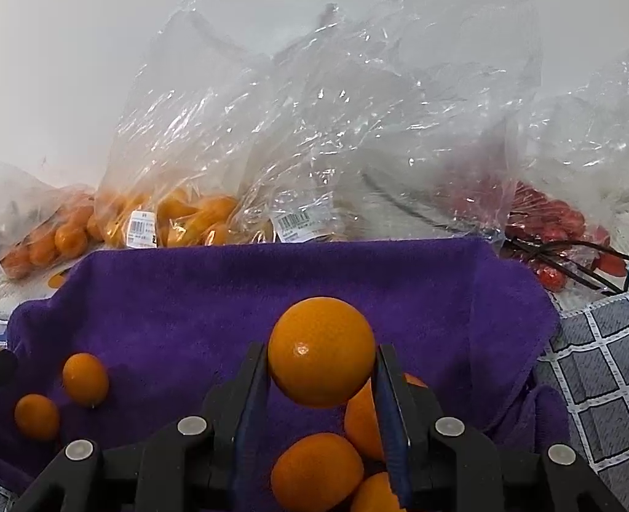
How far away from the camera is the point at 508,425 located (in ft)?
0.479

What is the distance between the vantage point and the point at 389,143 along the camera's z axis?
9.34 inches

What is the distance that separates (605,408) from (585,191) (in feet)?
0.687

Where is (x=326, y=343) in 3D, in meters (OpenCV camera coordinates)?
(0.003, 0.025, 0.105)

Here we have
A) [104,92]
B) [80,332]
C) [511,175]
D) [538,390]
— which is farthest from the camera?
[104,92]

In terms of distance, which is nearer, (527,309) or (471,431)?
(471,431)

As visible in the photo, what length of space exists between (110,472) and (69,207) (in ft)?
1.347

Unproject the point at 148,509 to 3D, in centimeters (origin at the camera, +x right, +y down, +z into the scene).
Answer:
(-2.9, 4.4, 5.1)

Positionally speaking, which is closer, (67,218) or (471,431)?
(471,431)

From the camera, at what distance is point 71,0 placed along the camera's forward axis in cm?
29.7

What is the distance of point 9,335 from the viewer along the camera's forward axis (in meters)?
0.211

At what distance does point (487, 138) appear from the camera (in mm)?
211

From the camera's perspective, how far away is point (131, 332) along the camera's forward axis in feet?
0.850

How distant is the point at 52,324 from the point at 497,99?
34.3cm

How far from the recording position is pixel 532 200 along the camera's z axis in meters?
0.282

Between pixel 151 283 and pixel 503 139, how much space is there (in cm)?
27.6

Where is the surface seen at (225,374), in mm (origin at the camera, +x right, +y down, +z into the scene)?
(-55, 73, 221)

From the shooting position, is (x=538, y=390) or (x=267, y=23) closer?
(x=538, y=390)

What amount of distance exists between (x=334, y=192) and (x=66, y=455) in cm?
24.0

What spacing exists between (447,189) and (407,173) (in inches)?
1.20

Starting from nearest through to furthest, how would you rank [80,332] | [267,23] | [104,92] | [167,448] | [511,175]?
[167,448], [511,175], [80,332], [267,23], [104,92]

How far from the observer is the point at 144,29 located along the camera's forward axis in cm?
32.4

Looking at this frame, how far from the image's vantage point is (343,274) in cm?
26.4
